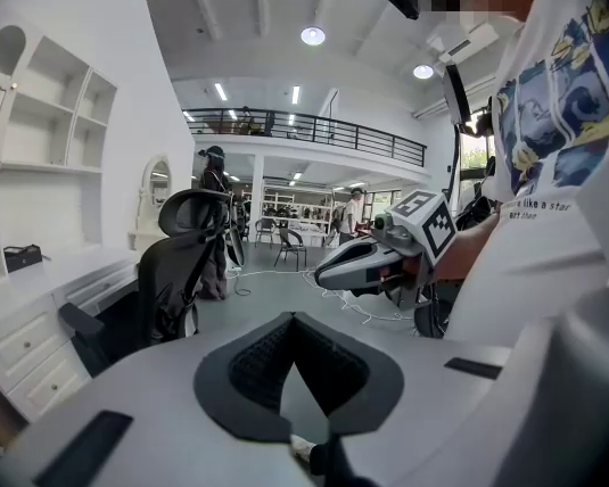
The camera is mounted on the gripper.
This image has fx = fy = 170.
depth of the chair seen at (178,269)
Answer: The chair seen at (178,269) sits about 0.5 m away.
